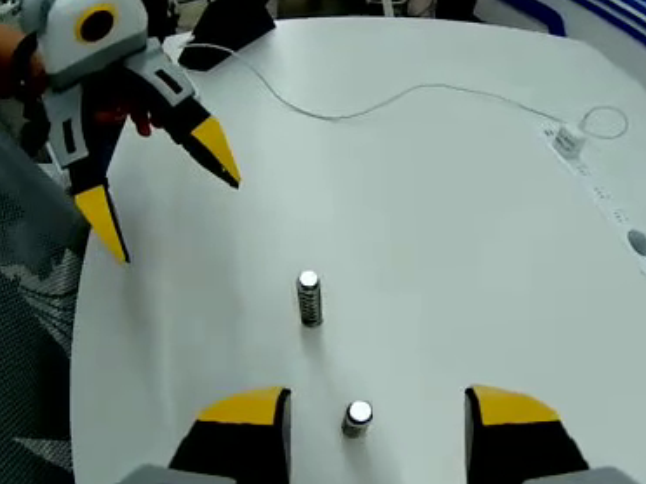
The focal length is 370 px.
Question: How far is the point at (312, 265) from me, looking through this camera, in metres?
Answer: 0.308 meters

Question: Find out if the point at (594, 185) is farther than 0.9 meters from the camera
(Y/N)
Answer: N

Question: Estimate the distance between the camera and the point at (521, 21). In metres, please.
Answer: 2.306 meters

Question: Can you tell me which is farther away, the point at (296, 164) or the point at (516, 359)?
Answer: the point at (296, 164)

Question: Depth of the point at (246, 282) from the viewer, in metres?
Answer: 0.297 meters

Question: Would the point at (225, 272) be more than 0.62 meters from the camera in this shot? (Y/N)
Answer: N

